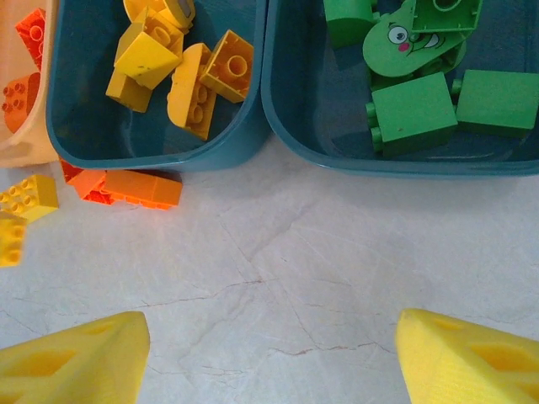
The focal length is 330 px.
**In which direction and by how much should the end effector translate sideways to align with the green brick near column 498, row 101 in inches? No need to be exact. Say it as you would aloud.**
Five inches right

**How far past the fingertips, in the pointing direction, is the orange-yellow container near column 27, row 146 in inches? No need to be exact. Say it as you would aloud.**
Seven inches

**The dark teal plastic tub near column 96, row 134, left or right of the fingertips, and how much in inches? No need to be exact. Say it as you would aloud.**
Five inches left

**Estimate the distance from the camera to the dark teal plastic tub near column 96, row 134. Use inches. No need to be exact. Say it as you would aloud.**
Ten inches

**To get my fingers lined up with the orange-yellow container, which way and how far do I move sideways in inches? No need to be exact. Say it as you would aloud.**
Seven inches left

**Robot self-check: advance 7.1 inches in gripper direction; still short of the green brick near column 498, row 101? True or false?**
False

